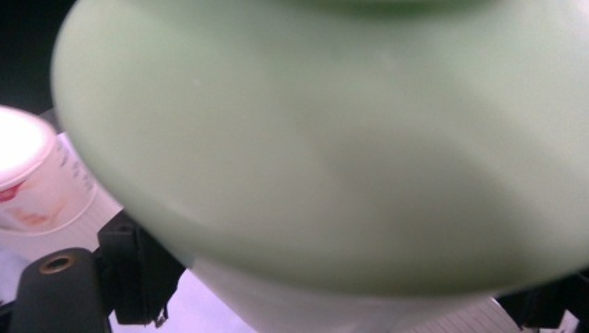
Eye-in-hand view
**camera to pixel (63, 179) distance pls
I need it in meters. No need to be exact.**
0.19

**Given 0.3 m, is pixel (18, 235) nearer the camera than that? (yes/no)**
Yes

**Give me the direct distance from pixel (28, 126) to pixel (31, 218). I need it in meters. No need to be exact.**
0.06

**In this picture, how far from the camera is pixel (20, 176) in meters? No need to be exact.**
0.17

**Which is nearer to the camera, would you say: pixel (28, 126) or pixel (75, 222)?**
pixel (28, 126)

**i need the depth for pixel (54, 215)
I need it in meters. No need to be exact.**
0.19

